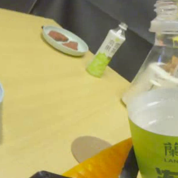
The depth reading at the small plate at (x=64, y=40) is 793 mm.
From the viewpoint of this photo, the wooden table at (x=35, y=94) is 431 mm away.
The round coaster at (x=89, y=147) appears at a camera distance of 370 mm.
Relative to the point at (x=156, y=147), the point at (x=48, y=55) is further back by 564 mm.
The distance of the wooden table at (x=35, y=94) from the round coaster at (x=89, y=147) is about 177 mm.
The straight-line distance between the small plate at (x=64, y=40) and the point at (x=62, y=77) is 286 mm.
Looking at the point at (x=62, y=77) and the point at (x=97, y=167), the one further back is the point at (x=62, y=77).
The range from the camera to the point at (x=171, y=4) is 84 mm.
